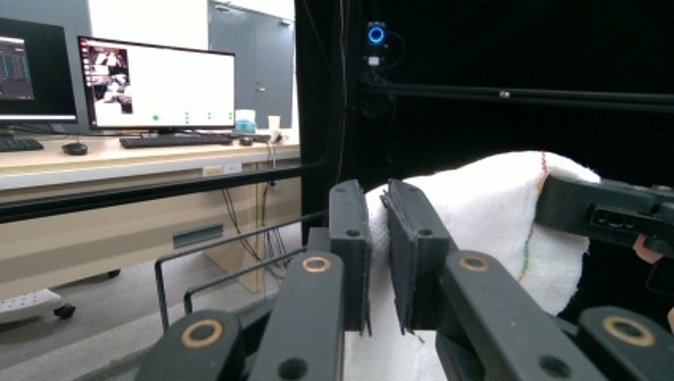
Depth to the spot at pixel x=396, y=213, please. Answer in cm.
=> 9 centimetres.
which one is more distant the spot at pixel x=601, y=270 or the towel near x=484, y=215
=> Looks like the spot at pixel x=601, y=270.
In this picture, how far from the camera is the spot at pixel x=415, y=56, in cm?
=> Looks like 125 centimetres.
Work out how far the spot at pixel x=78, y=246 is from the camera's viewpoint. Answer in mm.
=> It's about 1166 millimetres away.
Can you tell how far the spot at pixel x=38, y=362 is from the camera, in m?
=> Approximately 1.22 metres.
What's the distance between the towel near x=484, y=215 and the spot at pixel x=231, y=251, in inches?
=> About 70 inches.
